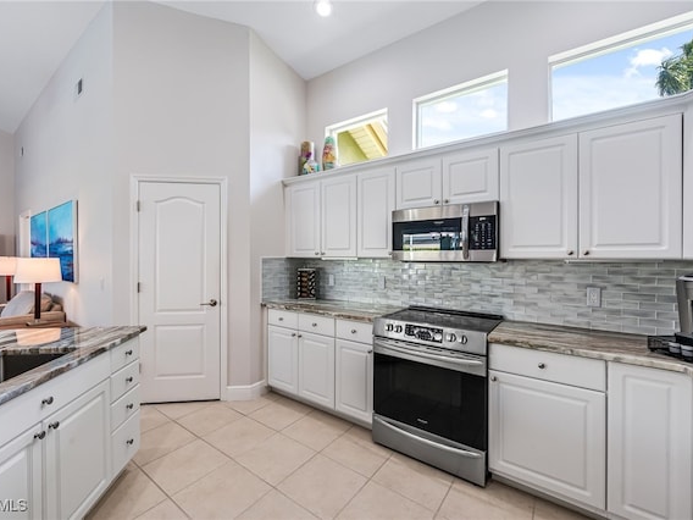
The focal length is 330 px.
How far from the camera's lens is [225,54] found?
10.4 ft

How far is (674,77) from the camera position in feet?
7.05

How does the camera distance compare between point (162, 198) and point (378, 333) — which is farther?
point (162, 198)

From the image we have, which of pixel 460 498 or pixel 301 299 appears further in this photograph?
pixel 301 299

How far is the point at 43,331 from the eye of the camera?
6.38 ft

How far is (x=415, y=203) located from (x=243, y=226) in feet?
5.47

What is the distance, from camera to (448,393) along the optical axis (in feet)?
7.12

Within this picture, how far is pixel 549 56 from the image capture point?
2539 millimetres

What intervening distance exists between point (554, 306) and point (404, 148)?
189 cm

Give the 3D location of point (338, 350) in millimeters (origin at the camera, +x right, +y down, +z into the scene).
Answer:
(-72, 766, 2775)

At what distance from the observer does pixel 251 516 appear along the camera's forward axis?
1763 mm

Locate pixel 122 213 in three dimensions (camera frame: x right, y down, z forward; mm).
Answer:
(-2067, -434, 2944)

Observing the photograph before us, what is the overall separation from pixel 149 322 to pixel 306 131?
276 cm

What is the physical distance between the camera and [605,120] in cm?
201

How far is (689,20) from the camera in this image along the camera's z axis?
2.13 meters

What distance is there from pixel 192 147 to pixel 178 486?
277 centimetres

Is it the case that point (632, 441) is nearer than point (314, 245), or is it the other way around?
point (632, 441)

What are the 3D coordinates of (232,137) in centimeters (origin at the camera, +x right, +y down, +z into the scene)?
(-113, -121, 319)

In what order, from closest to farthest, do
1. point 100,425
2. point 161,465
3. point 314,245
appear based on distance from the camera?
point 100,425, point 161,465, point 314,245

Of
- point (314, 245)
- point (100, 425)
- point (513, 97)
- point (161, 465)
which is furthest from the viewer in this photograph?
point (314, 245)

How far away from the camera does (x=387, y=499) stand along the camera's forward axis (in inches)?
76.2

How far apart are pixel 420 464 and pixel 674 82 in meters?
2.94

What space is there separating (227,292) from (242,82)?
6.82 ft
